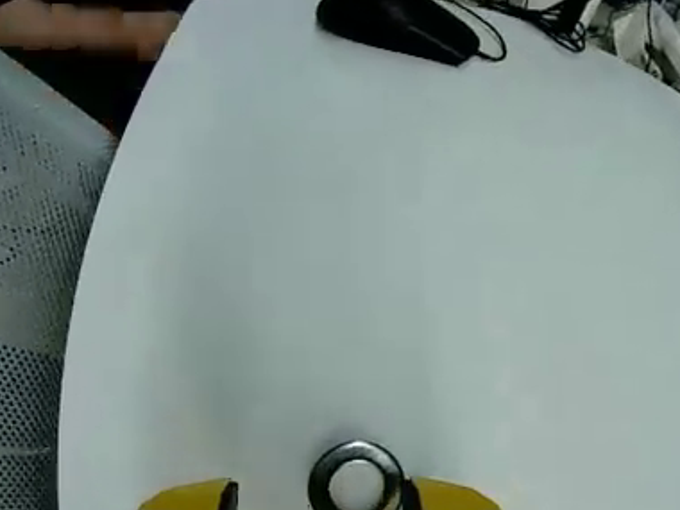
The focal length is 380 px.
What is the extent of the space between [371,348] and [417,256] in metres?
0.046

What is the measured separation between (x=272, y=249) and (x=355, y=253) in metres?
0.036

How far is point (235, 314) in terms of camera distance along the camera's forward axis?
149mm

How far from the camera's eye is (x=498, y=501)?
0.121m

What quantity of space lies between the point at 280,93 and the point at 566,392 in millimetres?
217

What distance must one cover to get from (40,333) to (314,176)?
6.43 inches

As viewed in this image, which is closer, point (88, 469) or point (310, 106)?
point (88, 469)

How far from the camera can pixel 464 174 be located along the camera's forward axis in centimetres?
18.9

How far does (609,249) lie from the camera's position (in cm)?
17.9

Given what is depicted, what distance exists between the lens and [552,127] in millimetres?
217

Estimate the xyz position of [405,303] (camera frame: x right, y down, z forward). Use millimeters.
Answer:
(27, 20, 156)

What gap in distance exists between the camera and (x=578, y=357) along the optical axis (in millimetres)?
151

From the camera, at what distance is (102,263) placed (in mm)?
156

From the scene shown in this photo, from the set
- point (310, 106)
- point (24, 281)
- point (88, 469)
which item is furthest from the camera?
point (310, 106)

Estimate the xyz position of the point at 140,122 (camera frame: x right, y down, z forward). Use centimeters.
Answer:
(-11.7, -8.5, 19.7)

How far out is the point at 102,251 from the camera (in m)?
0.159

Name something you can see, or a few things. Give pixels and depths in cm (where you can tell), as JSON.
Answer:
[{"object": "white table", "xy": [459, 246], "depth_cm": 17.0}, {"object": "metal ring washer", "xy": [357, 485]}, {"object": "black mouse", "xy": [396, 18], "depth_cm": 21.6}]

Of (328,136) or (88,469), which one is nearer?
(88,469)
